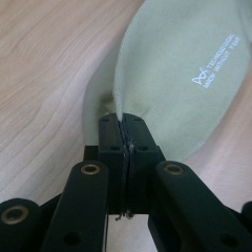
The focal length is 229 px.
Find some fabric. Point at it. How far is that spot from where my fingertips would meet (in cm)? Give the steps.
Where the fingertips would meet: pixel (117, 141), depth ≈ 11.4 cm
Fabric: pixel (184, 67), depth ≈ 13.3 cm
Ahead = object depth − fingertip depth = 13.3 − 11.4 = 1.9 cm
Right of the fingertips ≈ 4.1 cm
Down from the fingertips ≈ -4.2 cm
Total distance = √(ahead² + right² + down²) = √(1.9² + 4.1² + (-4.2)²) = 6.2 cm
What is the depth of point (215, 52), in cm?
14.1
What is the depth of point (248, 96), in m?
0.167
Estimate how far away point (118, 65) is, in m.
0.116
